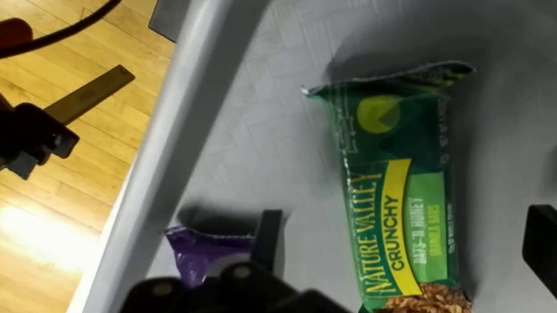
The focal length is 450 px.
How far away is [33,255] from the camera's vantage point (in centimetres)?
158.3

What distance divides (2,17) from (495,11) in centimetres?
127.7

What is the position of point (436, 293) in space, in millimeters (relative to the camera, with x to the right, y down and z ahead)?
(67, 58, 182)

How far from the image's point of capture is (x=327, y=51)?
162 mm

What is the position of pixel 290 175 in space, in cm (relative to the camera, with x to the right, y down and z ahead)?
(0.5, 0.8, 19.2)

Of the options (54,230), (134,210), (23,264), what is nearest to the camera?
(134,210)

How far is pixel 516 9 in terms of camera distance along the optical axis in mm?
135

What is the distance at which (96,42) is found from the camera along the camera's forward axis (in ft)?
3.761

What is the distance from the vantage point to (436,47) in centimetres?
15.4

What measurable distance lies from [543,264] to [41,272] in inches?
69.96

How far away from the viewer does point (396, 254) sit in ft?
0.570

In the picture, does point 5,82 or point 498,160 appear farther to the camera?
point 5,82

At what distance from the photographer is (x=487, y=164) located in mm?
173

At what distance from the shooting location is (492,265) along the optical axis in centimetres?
19.7

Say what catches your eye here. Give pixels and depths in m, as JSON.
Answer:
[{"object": "green granola bar", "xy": [401, 205], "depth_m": 0.163}]

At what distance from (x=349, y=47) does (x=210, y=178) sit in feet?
0.272

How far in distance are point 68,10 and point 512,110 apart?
1.162m

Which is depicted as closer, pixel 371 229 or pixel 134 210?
pixel 371 229
